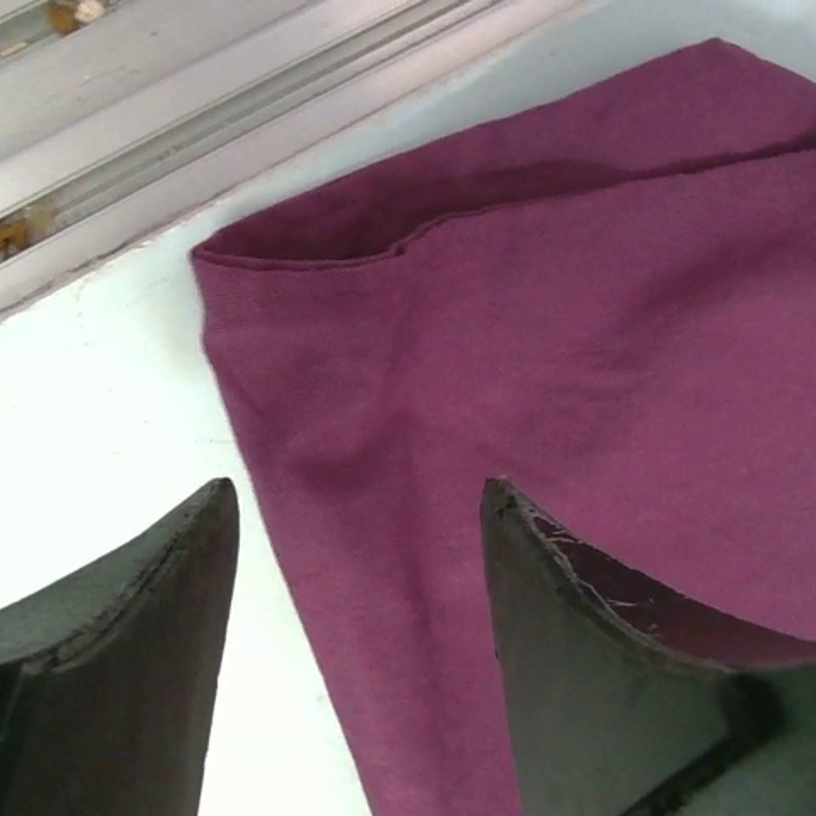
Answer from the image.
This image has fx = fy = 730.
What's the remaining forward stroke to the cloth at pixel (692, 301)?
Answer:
about 0.057 metres
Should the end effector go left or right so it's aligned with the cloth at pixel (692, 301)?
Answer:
right
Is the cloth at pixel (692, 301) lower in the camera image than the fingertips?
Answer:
no
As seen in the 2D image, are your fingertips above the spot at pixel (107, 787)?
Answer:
yes
